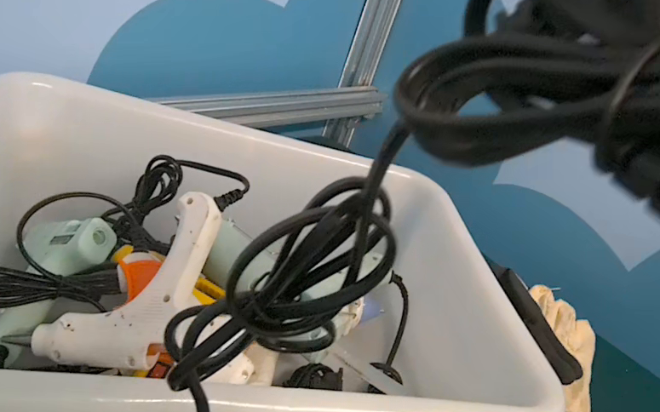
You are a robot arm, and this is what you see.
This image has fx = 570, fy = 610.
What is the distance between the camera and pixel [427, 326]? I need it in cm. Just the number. 50.8
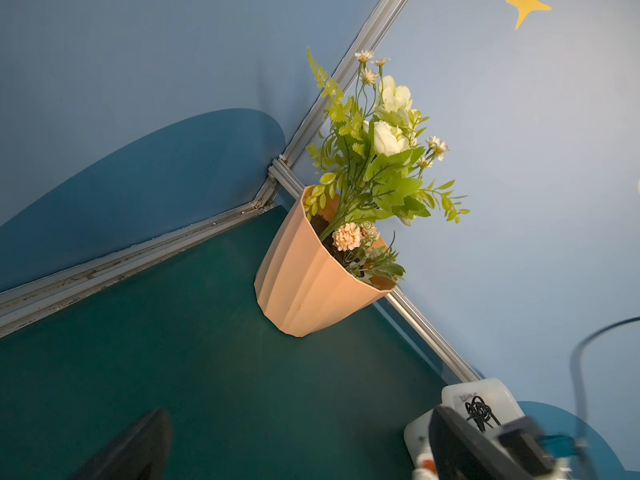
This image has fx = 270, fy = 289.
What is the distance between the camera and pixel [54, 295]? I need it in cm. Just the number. 27.1
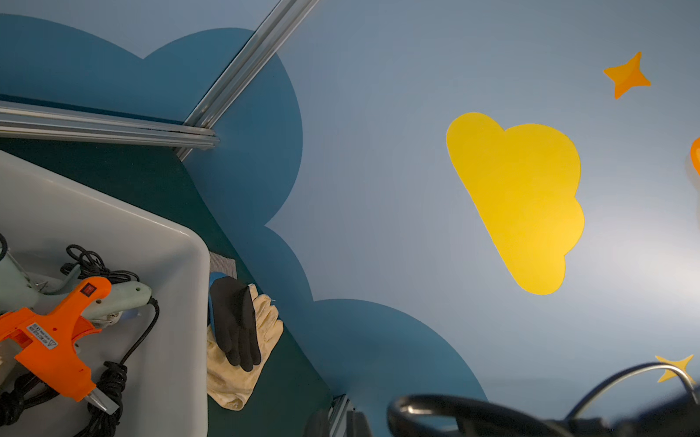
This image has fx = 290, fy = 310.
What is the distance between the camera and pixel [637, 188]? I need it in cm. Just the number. 49.4
